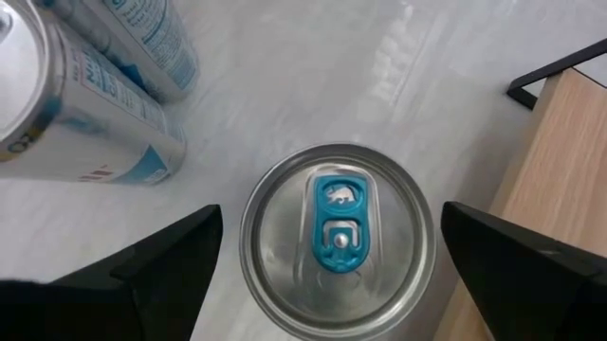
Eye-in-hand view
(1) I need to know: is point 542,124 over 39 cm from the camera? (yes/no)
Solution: No.
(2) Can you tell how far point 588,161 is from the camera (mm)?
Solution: 191
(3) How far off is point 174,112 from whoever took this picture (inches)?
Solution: 8.1
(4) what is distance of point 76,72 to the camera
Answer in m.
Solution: 0.079
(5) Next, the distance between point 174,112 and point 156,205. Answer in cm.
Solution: 6.3
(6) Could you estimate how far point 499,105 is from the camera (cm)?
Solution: 23.8
